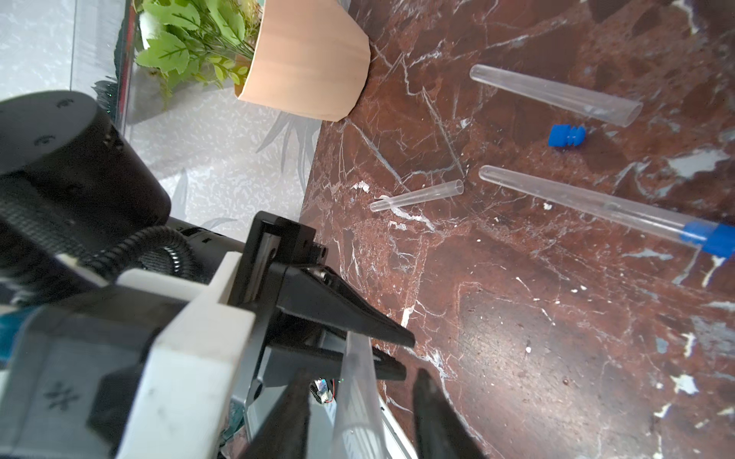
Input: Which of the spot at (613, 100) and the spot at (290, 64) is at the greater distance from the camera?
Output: The spot at (290, 64)
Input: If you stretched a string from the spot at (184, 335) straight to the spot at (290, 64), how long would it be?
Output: Approx. 39.0 centimetres
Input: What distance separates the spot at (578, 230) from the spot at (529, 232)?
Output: Approx. 3.4 centimetres
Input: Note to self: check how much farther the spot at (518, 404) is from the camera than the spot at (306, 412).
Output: Approx. 13.5 centimetres
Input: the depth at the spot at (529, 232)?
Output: Approx. 22.6 centimetres
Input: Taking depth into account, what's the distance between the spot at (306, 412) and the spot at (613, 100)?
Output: Approx. 26.9 centimetres
